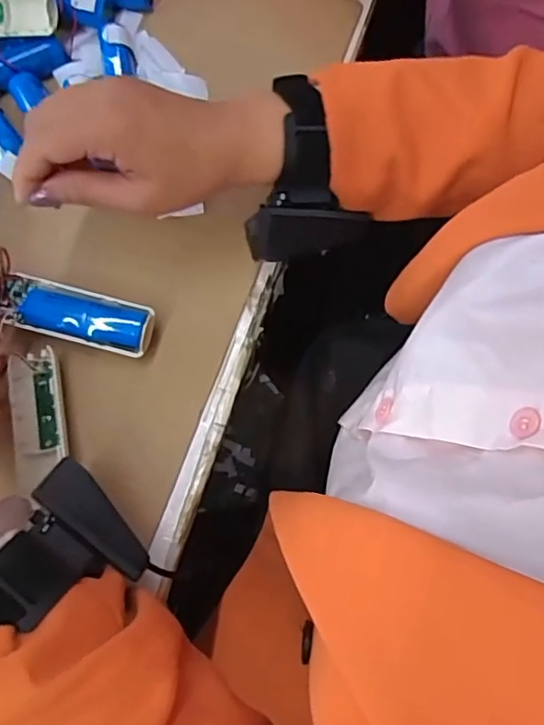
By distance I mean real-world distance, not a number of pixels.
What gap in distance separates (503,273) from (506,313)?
2.0 cm

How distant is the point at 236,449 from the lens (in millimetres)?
1081

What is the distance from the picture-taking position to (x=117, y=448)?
36.6cm

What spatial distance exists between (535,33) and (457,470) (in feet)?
1.242

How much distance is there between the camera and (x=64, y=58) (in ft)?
1.366

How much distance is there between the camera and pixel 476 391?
0.237 m

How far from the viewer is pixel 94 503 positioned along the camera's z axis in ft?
1.006

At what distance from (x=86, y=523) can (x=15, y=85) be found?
1.006 feet

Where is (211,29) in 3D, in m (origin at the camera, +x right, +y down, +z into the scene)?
(-0.047, -0.252, 0.438)

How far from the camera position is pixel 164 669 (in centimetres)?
26.0

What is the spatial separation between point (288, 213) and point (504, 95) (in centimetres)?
13.3

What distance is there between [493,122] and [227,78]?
0.233m

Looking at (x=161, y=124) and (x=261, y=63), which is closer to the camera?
(x=161, y=124)

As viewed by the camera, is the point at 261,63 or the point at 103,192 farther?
the point at 261,63

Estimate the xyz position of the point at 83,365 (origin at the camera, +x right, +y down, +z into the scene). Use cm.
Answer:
(-12.2, 0.1, 37.3)

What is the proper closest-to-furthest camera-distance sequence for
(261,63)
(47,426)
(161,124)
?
(161,124) < (47,426) < (261,63)

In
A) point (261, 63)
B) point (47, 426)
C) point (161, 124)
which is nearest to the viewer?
point (161, 124)

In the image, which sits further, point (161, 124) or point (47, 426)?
point (47, 426)

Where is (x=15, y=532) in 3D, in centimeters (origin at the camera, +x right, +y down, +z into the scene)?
(-12.0, 7.8, 27.0)

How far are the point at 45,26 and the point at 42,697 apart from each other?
1.318ft

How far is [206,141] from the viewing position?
311 millimetres

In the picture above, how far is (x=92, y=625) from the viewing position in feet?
0.841

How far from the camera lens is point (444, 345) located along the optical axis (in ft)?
0.821
